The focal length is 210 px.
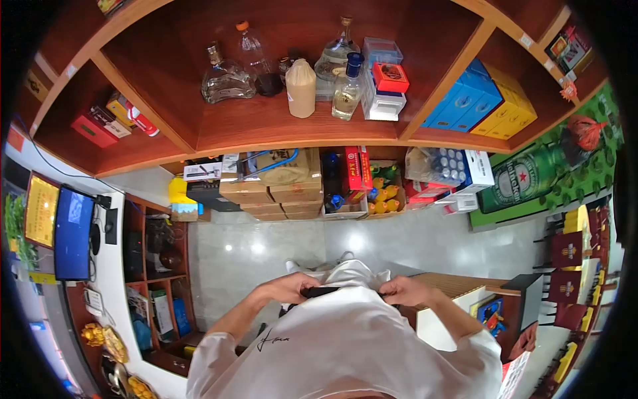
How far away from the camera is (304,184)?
2.810 feet

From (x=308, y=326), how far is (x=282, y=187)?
0.631 metres

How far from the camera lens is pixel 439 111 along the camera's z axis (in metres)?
0.495

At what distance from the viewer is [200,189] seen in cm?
107.7

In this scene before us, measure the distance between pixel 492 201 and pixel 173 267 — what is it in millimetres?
2589

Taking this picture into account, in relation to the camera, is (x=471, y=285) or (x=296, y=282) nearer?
(x=296, y=282)

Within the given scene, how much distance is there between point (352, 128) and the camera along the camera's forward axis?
23.67 inches

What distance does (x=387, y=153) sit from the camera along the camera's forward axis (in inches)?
43.37

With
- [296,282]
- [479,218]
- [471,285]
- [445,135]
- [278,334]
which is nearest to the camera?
[278,334]

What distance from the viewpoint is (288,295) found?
0.399 m

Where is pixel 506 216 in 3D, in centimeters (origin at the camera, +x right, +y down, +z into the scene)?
(150.3, 14.9, 110.1)

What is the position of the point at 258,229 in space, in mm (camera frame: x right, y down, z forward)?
(-458, 254, 1544)

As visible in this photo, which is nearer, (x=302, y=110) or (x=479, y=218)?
(x=302, y=110)

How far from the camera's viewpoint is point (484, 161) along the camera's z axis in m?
0.984

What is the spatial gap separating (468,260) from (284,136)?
6.870ft

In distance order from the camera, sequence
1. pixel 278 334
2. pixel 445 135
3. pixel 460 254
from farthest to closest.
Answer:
pixel 460 254, pixel 445 135, pixel 278 334

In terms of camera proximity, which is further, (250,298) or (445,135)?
(445,135)

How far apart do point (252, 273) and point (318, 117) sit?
1.269m

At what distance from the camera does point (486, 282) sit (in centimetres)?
74.4

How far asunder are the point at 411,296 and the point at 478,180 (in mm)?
1008

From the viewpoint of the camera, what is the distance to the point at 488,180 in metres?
0.947

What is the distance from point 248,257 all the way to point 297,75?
1.368m

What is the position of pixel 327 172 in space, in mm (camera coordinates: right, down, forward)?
(63, -161, 1310)
